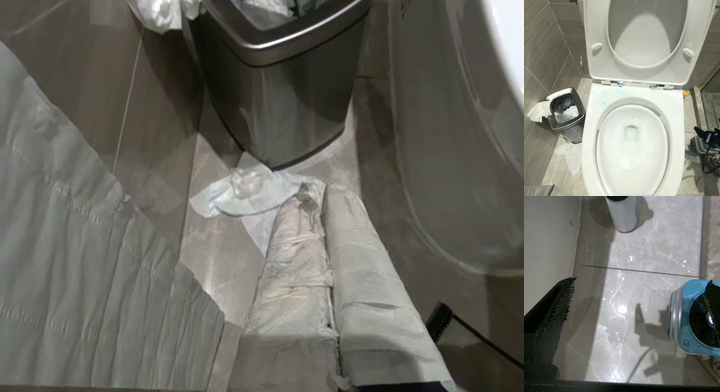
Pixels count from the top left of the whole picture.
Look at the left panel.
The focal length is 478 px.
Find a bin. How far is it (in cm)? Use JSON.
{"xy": [280, 69], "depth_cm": 53.6}
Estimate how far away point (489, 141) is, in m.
0.40
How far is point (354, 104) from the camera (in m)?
0.83
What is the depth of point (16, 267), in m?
0.17
